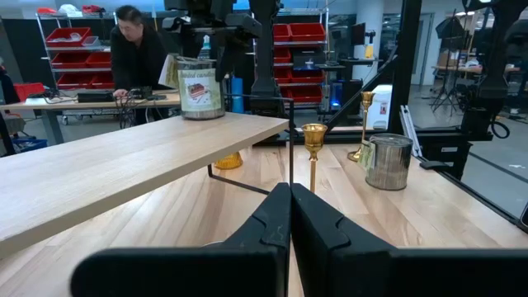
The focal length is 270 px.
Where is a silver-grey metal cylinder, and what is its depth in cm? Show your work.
Location: (388, 172)
Opposite edges: (373, 160), (409, 164)
Size in pixels = √((409 - 373)² + (164 - 160)²) = 36 px
True size ≈ 6.5 cm
Depth = focal length · true size / size in pixels = 270 · 6.5 / 36 = 48.8 cm
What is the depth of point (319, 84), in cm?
326.2
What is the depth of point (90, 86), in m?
3.81
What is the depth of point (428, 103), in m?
3.80
